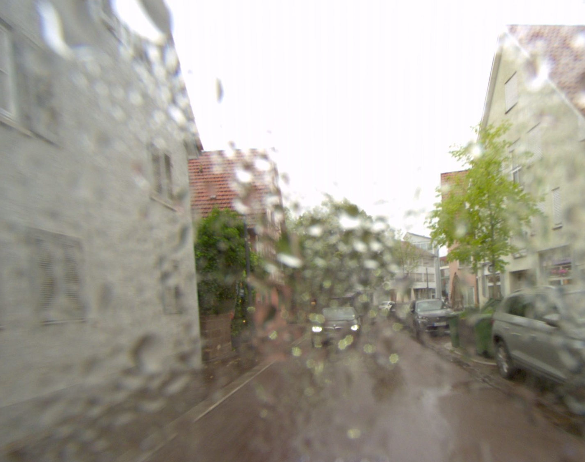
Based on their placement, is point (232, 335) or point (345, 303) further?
point (345, 303)

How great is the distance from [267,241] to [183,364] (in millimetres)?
12298

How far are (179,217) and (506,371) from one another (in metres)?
8.25

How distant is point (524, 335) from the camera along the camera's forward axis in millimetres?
5179

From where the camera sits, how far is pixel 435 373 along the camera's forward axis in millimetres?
7642

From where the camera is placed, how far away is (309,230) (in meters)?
43.9

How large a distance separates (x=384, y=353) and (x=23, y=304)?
357 inches

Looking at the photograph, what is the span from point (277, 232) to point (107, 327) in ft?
57.0

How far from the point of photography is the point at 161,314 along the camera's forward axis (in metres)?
8.46

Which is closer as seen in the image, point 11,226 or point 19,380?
point 19,380

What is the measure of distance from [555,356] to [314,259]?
1216 inches

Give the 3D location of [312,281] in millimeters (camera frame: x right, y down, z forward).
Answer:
(2063, 4687, 34260)

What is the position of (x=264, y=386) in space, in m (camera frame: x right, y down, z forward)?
(-0.56, 3.22, 7.54)

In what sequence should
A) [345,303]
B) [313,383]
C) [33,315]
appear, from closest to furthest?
1. [33,315]
2. [313,383]
3. [345,303]

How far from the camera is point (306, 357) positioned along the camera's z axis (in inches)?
452

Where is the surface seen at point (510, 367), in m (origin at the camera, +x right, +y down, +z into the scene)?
(3.74, 2.28, 5.61)

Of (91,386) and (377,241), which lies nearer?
(91,386)

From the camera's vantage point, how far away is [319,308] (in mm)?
45501

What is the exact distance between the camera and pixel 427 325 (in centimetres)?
1372

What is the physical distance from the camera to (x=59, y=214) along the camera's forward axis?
6.16 meters

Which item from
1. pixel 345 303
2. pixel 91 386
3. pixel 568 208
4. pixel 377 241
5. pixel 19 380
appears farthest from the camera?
pixel 345 303

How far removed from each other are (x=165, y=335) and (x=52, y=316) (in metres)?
3.12

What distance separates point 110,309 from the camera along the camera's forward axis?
684 cm
